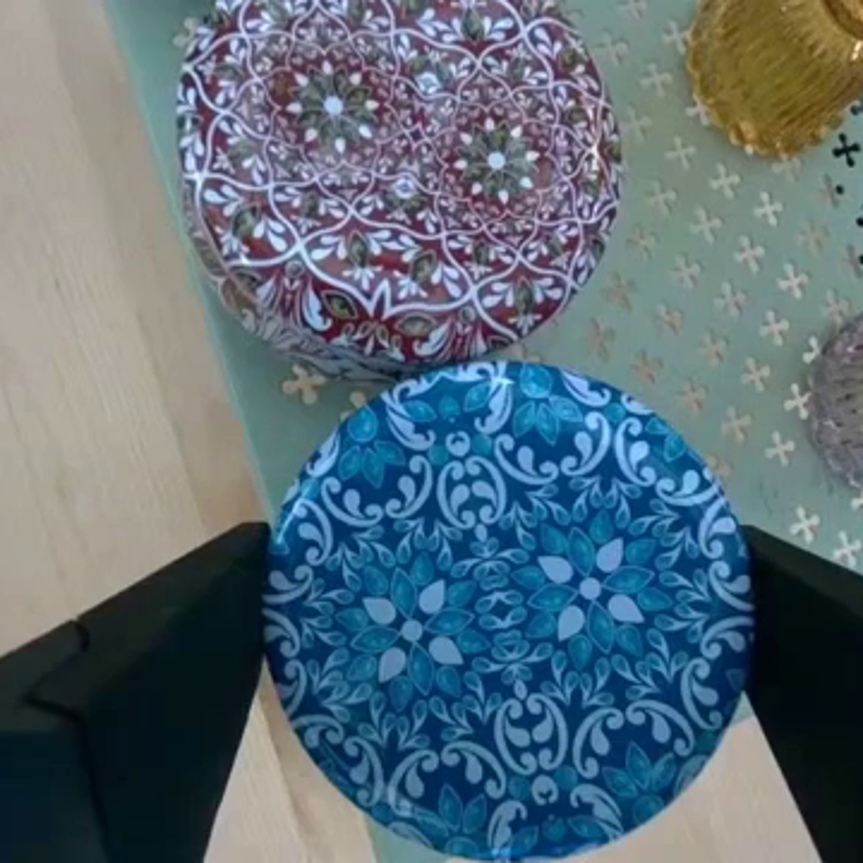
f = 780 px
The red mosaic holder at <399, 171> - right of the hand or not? no
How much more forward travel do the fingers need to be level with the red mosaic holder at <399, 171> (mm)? 8
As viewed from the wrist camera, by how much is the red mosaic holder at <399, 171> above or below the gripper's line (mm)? 52 up
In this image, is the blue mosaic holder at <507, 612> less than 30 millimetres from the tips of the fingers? yes
